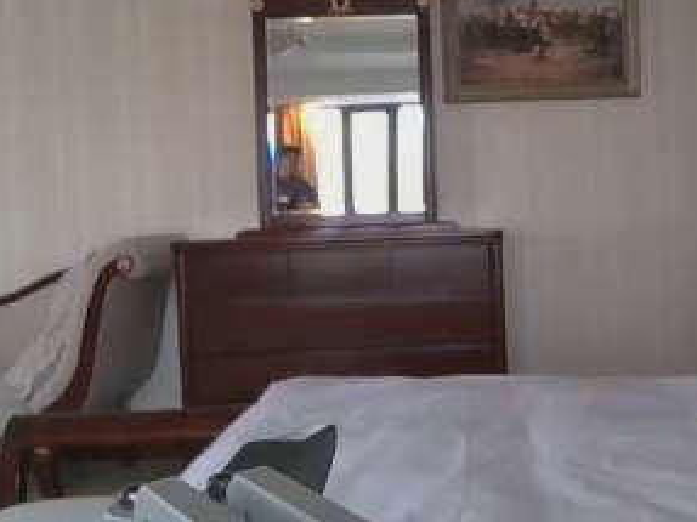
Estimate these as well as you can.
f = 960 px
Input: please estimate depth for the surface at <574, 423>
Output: roughly 1.46 m
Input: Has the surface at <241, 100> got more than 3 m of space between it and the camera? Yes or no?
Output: yes
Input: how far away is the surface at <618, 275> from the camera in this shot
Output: roughly 3.80 m
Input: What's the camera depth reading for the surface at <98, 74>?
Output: roughly 3.94 m
